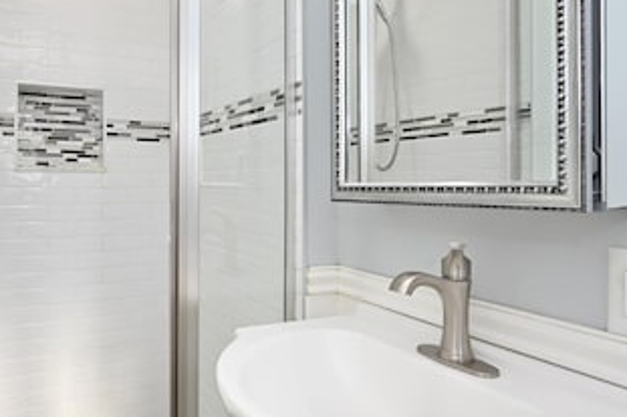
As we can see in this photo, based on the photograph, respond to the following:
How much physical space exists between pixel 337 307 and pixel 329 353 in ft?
1.01

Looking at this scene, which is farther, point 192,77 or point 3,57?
point 3,57

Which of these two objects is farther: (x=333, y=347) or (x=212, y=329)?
(x=212, y=329)

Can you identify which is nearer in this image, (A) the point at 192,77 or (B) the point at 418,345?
(B) the point at 418,345

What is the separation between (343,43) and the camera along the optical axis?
1.17 metres

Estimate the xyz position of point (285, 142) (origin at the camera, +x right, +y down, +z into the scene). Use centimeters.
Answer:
(-9, -18, 133)

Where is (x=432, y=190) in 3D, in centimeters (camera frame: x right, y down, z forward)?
(21, -4, 98)

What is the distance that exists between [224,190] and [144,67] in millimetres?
879

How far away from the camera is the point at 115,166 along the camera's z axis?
73.2 inches

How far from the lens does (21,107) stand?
1.66 meters

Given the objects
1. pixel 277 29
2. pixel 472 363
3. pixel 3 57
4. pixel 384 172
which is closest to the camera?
pixel 472 363

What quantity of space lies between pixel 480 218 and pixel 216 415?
880 millimetres

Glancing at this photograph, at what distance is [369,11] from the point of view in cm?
114

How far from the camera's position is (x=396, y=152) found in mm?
1105

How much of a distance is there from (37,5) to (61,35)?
0.44 ft

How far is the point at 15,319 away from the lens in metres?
1.68

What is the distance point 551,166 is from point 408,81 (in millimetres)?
383

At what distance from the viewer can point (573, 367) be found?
2.76ft

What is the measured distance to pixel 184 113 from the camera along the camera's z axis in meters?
1.25

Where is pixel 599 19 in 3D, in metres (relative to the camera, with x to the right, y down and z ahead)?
(0.37, -0.26, 0.74)

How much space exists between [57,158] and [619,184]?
1.71 meters

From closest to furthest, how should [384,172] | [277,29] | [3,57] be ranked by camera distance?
[384,172] < [277,29] < [3,57]

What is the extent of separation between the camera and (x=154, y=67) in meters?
1.90
